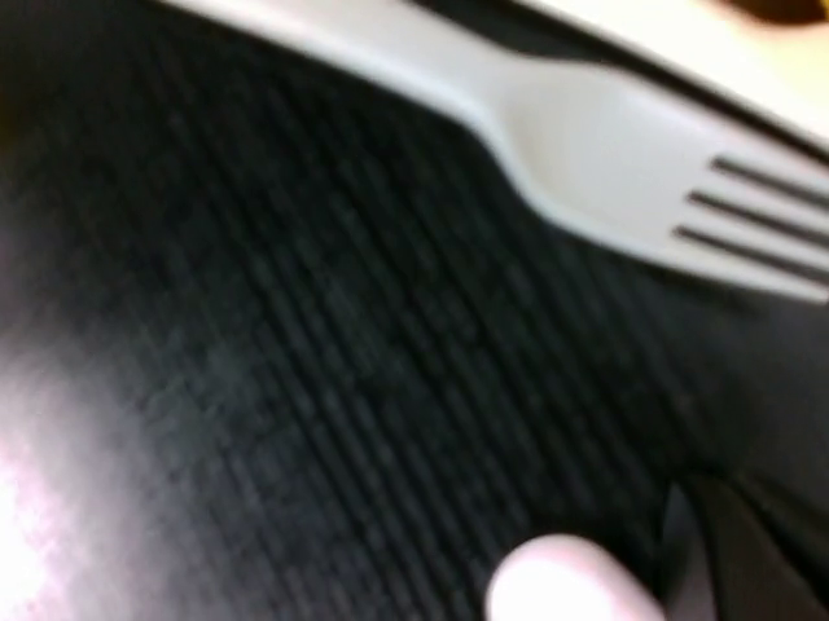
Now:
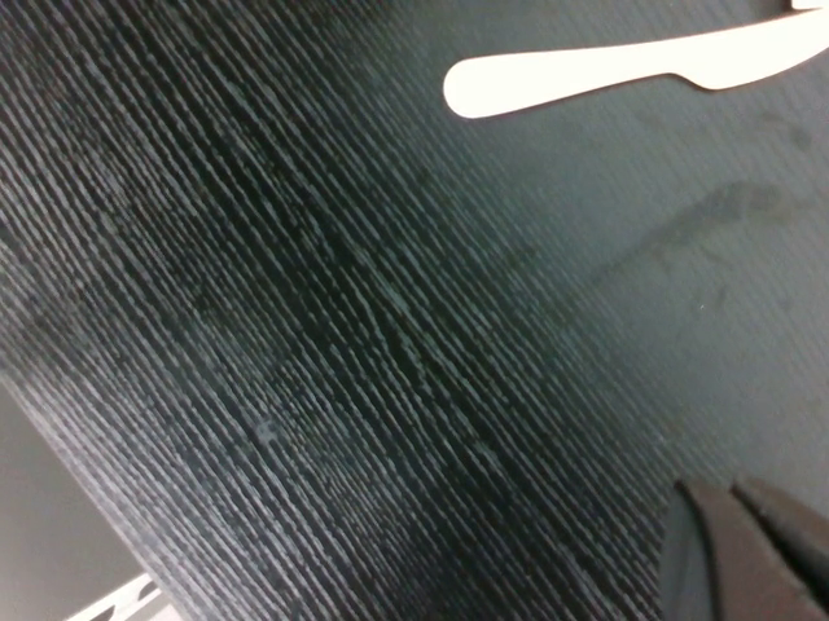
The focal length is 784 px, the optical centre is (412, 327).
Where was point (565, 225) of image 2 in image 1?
out of view
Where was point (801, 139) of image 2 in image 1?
out of view
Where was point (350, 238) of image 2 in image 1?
out of view
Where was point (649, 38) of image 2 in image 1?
out of view
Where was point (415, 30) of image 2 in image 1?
out of view
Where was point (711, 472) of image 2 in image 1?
out of view
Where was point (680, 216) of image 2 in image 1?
out of view
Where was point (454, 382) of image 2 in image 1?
out of view
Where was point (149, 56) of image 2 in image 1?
out of view
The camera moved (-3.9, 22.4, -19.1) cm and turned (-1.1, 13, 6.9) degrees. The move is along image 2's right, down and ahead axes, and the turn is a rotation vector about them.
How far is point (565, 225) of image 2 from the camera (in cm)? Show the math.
Match in image 1: out of view, so can't triangulate
Estimated depth ≈ 32.5 cm
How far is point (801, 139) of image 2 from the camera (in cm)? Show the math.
Match in image 1: out of view, so can't triangulate
Estimated depth ≈ 33.7 cm
